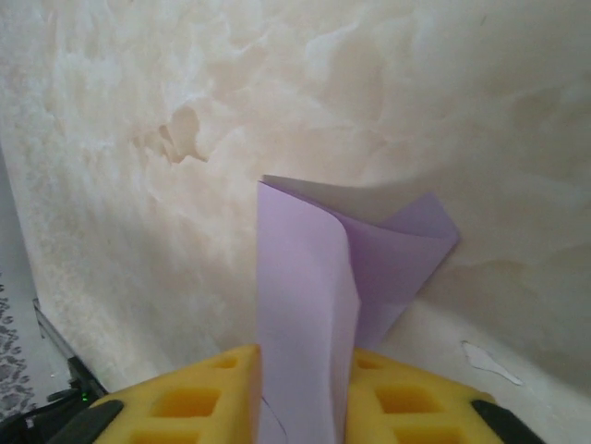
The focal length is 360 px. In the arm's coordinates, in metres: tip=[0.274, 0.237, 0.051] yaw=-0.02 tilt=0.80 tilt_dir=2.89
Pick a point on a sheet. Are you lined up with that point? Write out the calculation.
Sheet: at (300, 287)
Spot straight below the gripper: (380, 309)
Error right in the image ≈ -0.036 m
Error up in the image ≈ -0.004 m
Image right, in the arm's axes = (cos(yaw), sin(yaw)) = (cos(-0.02), sin(-0.02)) = (1.000, -0.020)
Image up, in the arm's axes = (-sin(yaw), cos(yaw)) = (0.020, 1.000)
Move = error right × image right + error up × image up = -0.036 × (1.000, -0.020) + (-0.004) × (0.020, 1.000) = (-0.036, -0.003) m
Target = tip + move = (0.274, 0.237) + (-0.036, -0.003) = (0.238, 0.234) m
Distance to move = √((-0.036)² + (-0.003)²) = 0.036 m
Lined up (within 0.02 m)? 0.036 ≥ 0.02, so no
